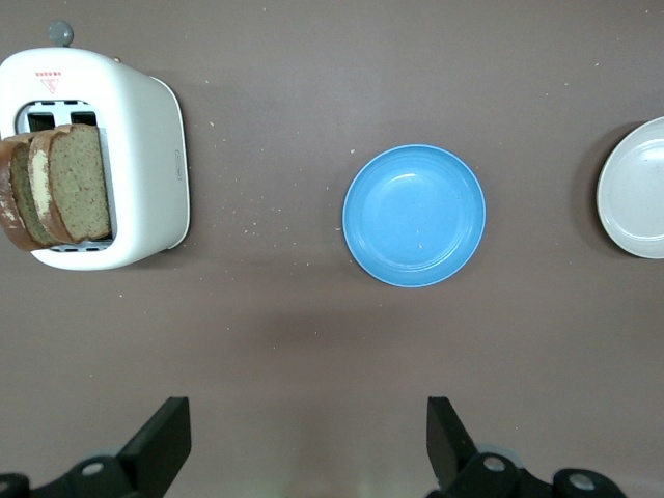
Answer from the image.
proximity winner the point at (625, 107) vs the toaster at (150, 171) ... the toaster at (150, 171)
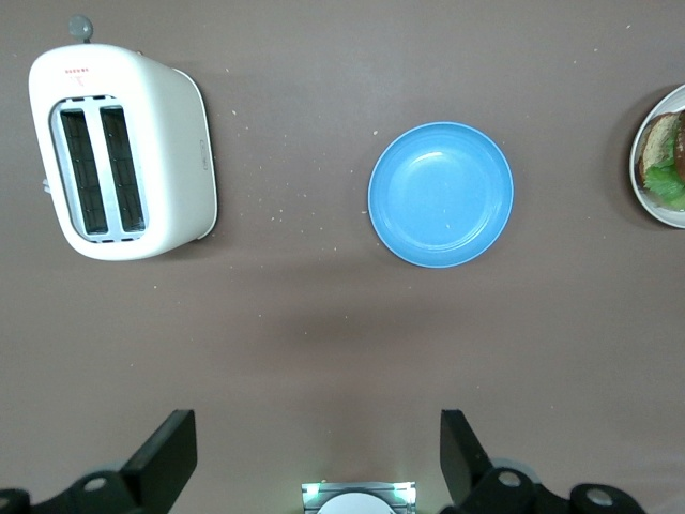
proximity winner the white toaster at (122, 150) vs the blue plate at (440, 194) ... the white toaster
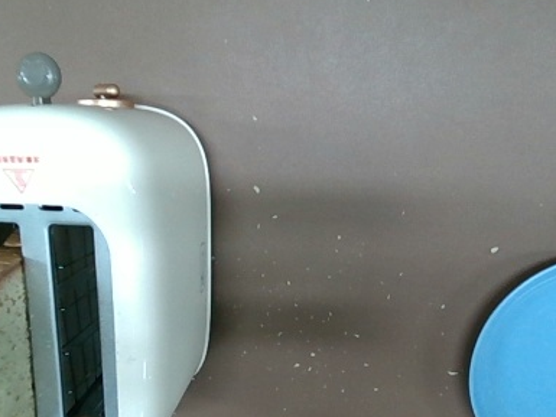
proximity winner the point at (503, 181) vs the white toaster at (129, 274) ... the white toaster at (129, 274)
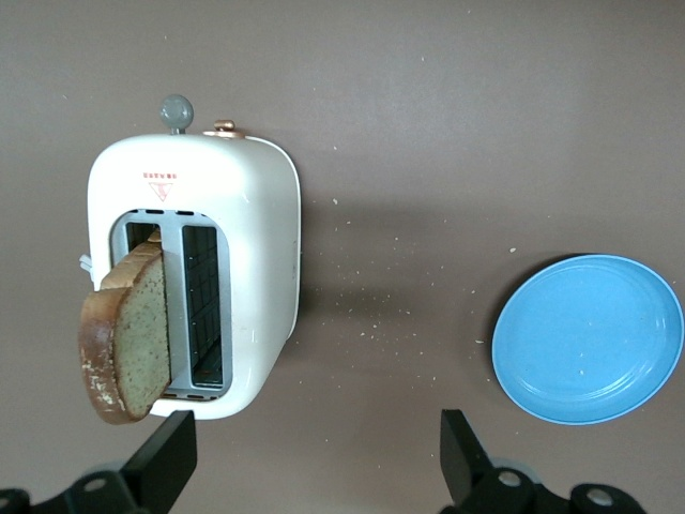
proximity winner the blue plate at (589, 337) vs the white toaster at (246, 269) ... the white toaster
